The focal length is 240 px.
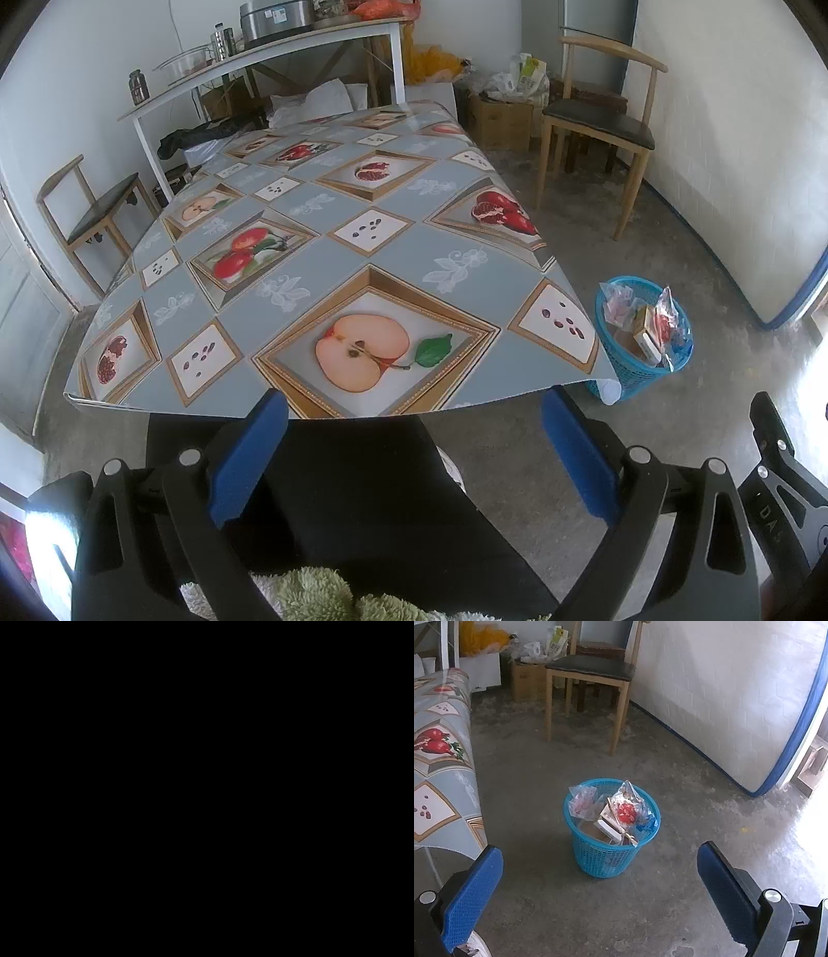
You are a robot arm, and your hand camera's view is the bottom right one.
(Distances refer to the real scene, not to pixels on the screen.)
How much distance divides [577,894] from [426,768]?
531mm

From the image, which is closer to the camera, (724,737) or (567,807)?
(567,807)

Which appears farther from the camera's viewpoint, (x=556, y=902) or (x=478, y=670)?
(x=478, y=670)

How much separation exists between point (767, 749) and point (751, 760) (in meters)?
0.12

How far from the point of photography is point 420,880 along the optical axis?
0.50 meters

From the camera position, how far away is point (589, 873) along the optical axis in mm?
678

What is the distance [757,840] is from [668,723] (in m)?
0.97

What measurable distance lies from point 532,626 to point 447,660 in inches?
56.89

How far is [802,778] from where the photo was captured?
1371 mm

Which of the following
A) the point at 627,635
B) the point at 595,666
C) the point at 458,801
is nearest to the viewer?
the point at 458,801

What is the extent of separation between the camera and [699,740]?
138.8cm

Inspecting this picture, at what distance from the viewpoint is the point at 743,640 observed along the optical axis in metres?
0.96

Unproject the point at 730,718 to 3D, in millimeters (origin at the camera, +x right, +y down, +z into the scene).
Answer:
(598, -373, 1175)

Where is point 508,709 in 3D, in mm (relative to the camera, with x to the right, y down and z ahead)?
(-755, -540, 1438)

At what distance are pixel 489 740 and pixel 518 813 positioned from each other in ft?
1.86

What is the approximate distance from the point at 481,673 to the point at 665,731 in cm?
144.9

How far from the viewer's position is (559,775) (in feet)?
3.32

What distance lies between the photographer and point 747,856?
842 millimetres

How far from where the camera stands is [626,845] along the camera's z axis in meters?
0.54

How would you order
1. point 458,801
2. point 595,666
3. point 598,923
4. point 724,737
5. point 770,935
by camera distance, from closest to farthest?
point 770,935 < point 458,801 < point 598,923 < point 595,666 < point 724,737

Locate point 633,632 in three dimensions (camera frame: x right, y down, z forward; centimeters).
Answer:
(12.8, -124.1, 164.1)

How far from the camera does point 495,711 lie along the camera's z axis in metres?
1.39

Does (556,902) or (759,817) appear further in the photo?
(759,817)
